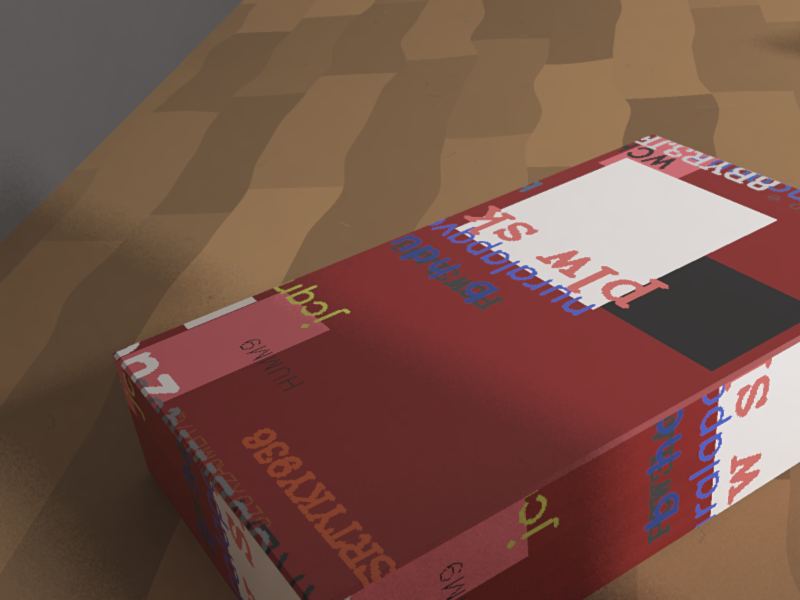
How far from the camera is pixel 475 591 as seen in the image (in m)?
0.177

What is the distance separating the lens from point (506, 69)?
45.3 cm

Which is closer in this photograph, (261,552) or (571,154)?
(261,552)

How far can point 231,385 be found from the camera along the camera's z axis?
21.0 cm

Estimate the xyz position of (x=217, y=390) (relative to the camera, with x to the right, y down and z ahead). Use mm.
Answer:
(-37, 18, 209)

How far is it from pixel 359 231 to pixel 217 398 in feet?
0.458

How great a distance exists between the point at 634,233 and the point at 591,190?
26mm

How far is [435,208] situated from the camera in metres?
0.345

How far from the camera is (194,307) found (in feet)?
1.008

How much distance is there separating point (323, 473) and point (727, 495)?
86 millimetres

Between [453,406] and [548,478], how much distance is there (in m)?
0.027

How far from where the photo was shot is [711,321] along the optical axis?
211mm

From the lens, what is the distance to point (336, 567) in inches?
6.45

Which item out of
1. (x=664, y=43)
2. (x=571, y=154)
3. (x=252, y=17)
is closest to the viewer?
(x=571, y=154)

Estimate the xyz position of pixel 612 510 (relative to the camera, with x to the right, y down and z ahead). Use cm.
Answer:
(3.9, 3.9, 19.0)

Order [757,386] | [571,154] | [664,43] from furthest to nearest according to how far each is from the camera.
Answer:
[664,43], [571,154], [757,386]

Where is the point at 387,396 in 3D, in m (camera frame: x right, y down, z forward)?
(-0.002, 0.019, 0.201)

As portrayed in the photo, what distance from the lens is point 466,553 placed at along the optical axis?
17.1 cm

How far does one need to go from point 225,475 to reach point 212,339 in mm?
47

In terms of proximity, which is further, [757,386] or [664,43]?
[664,43]

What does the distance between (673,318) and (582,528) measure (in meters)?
0.051

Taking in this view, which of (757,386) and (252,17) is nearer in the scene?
(757,386)

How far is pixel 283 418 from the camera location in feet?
0.651
